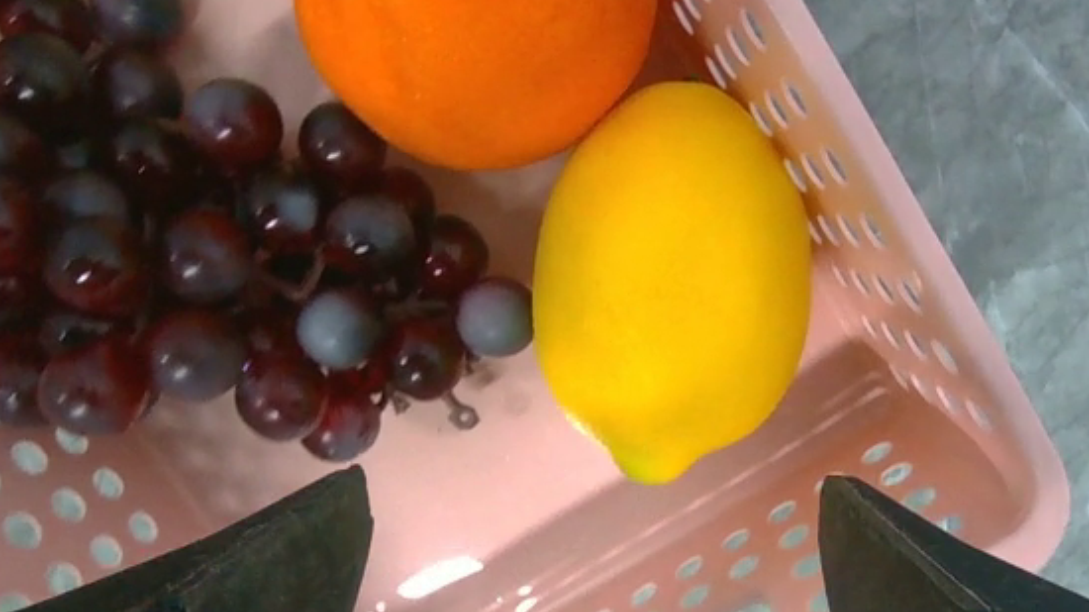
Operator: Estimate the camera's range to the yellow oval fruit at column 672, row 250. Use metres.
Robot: 0.175 m
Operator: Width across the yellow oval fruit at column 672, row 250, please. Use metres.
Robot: 0.061 m
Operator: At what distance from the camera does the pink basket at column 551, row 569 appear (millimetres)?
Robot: 257 mm
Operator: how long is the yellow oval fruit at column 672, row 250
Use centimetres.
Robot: 8.8 cm
